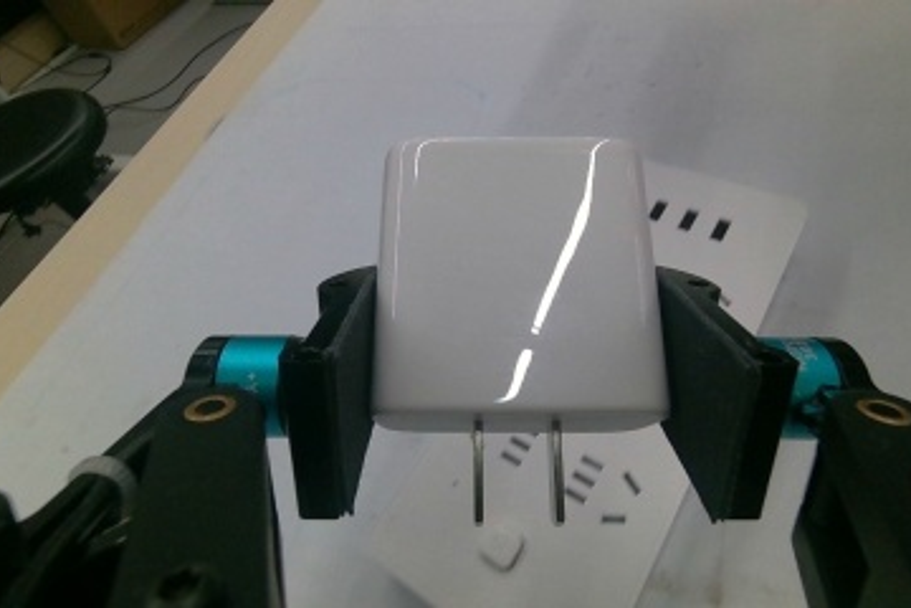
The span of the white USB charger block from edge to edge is 49 mm.
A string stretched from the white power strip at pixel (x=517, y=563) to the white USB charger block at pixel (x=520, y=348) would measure 109 mm.
